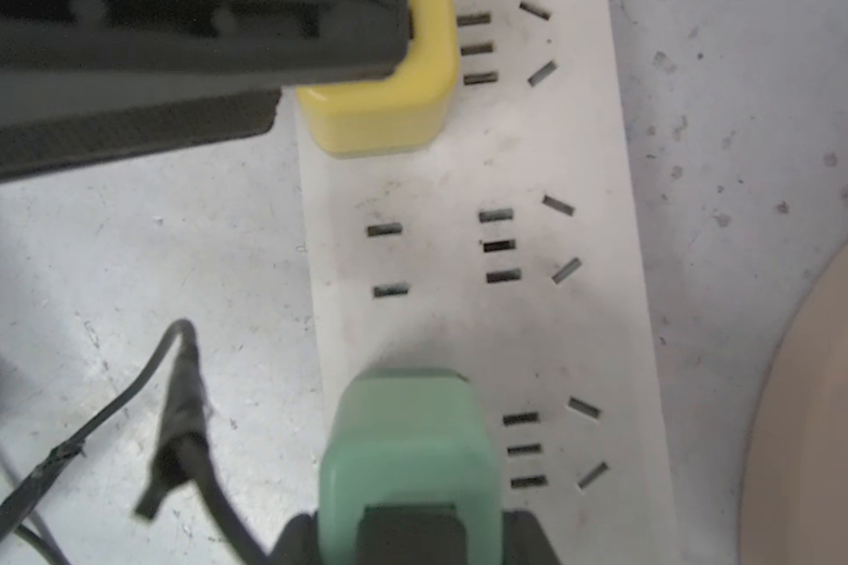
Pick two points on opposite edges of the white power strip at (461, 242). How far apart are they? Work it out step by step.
Actual span ~ 8.0 cm
Endpoints: (310, 263), (635, 220)
Apparent span = sqrt((635 - 310)**2 + (263 - 220)**2) = 328 px
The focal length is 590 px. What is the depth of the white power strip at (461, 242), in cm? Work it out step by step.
Depth = focal length * actual span / apparent span = 590 * 8.0 / 328 = 14.4 cm
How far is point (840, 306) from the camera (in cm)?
14.4
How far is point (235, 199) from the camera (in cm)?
15.8
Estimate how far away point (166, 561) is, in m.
0.15
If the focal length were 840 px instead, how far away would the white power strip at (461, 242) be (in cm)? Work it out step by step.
Depth = focal length * actual span / apparent span = 840 * 8.0 / 328 = 20.5 cm
